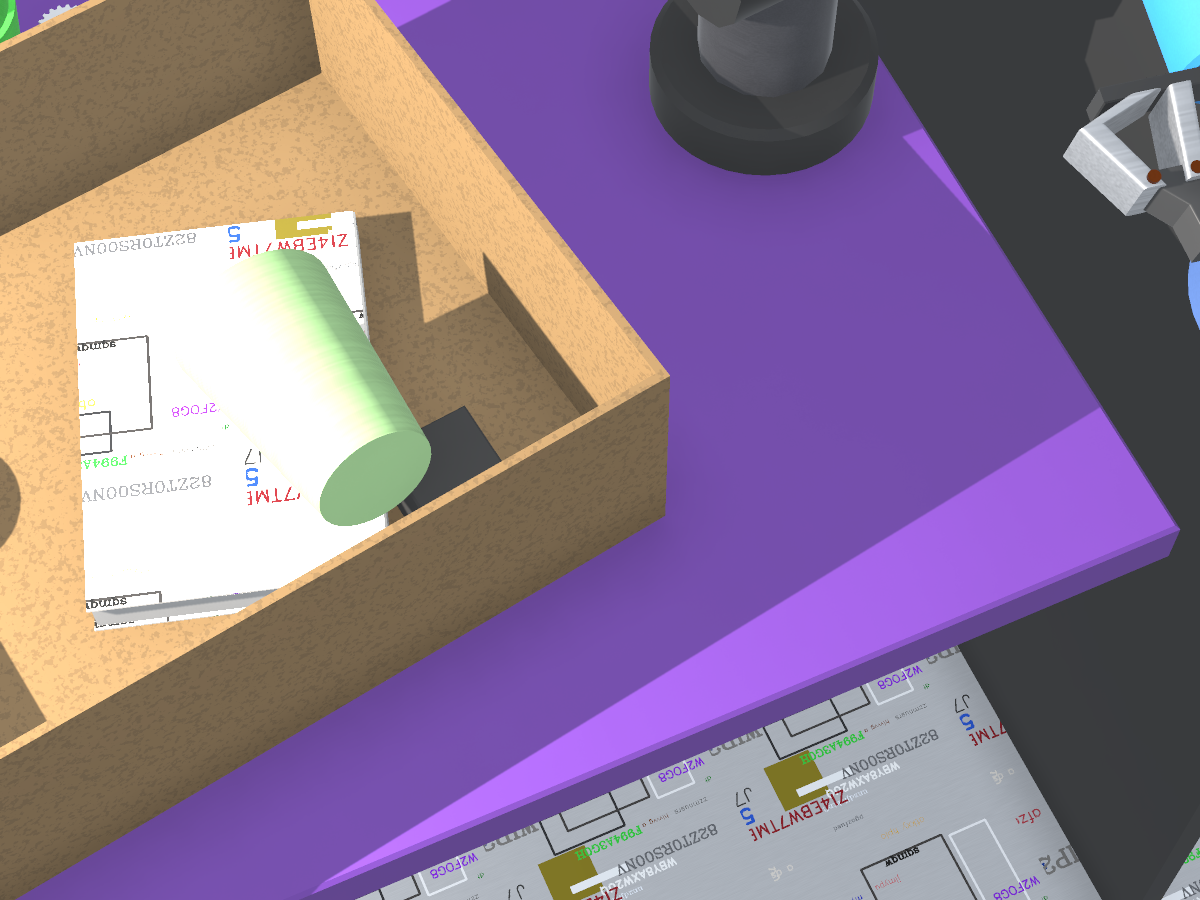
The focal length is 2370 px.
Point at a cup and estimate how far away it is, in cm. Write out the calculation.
Pixel: (304, 384)
Edges: (215, 278), (415, 487)
Span in pixels = √((415 - 215)² + (487 - 278)²) = 289 px
Actual span ≈ 12.1 cm
Distance = focal length × actual span / span in pixels = 2370 × 12.1 / 289 = 99.2 cm
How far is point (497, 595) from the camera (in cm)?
100.8
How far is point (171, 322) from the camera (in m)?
1.07
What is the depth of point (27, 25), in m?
1.19
